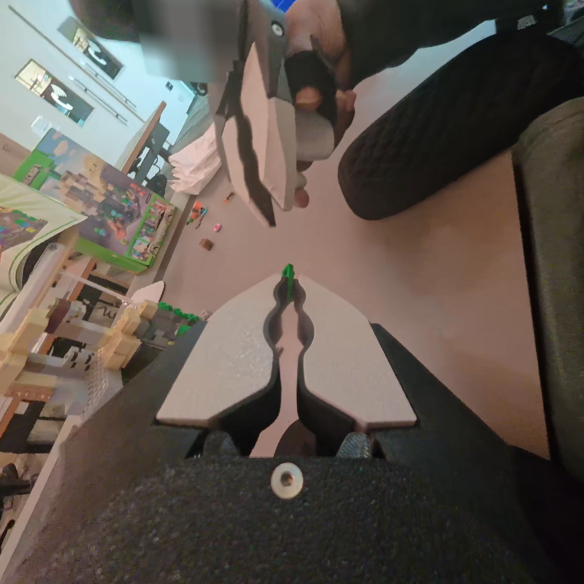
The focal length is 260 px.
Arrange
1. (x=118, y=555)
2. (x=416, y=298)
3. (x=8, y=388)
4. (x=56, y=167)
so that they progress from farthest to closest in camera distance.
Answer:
(x=56, y=167), (x=8, y=388), (x=416, y=298), (x=118, y=555)

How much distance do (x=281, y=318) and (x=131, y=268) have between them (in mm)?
533

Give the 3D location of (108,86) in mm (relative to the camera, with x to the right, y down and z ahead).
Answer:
(-3005, -3367, 4447)

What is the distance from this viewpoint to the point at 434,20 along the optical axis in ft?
0.659

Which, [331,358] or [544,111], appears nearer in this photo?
[331,358]

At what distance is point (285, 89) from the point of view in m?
0.146

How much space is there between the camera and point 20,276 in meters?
0.390

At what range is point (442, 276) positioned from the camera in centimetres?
19.2

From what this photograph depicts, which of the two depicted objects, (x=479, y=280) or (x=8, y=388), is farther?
(x=8, y=388)

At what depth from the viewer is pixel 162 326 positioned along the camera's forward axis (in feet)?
1.030

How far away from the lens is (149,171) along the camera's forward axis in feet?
7.020

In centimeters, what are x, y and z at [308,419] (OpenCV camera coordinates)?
(0.5, 3.5, 7.2)

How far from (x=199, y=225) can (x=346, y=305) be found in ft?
1.670

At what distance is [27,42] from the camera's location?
12.328 ft

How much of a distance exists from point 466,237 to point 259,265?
0.748 feet

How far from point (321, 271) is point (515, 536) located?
9.26 inches

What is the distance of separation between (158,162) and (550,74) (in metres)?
2.596

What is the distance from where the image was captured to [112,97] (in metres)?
4.465

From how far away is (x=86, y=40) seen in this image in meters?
4.241

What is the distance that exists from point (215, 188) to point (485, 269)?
1.761ft

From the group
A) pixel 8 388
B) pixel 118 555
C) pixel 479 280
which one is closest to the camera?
pixel 118 555

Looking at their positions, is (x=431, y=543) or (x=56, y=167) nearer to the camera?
(x=431, y=543)

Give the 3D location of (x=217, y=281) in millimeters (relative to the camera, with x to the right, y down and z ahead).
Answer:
(-111, -14, 398)
